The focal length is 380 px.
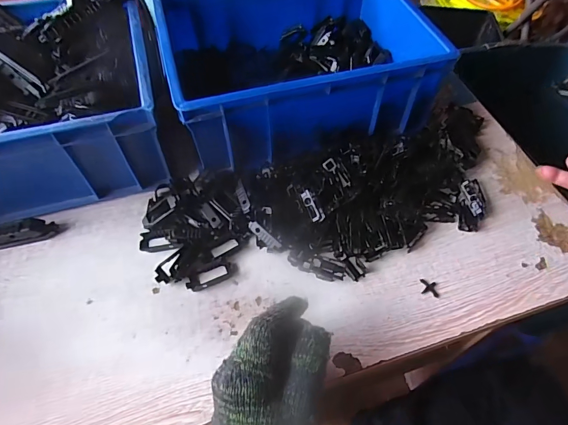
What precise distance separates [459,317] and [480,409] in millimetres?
190

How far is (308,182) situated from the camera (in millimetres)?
451

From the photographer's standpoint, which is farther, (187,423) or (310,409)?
(187,423)

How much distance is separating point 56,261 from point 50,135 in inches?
5.62

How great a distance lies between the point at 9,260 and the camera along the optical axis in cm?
43.9

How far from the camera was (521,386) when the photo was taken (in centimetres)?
49.9

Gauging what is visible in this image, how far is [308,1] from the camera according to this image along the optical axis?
585mm

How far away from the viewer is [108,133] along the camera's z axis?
393 mm

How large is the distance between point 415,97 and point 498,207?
176mm

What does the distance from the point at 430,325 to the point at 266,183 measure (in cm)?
24.1

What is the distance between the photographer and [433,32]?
46.6cm

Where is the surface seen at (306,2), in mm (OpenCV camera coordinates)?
(36, -329, 585)

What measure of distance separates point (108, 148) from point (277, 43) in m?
0.343

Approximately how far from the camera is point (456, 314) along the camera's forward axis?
39.6 centimetres

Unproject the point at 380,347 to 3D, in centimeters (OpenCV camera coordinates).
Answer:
(9.8, 13.5, 38.3)

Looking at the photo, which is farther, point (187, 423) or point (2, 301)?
point (2, 301)

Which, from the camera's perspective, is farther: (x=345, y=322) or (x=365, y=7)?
(x=365, y=7)

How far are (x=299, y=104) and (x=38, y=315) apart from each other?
1.139ft

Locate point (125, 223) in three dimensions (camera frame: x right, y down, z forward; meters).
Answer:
(-0.183, 0.012, 0.460)

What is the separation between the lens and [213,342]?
38.8 centimetres

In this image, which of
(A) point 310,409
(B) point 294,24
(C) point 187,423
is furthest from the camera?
(B) point 294,24

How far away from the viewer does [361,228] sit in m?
0.426

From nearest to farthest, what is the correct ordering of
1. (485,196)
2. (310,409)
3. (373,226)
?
(310,409) < (373,226) < (485,196)
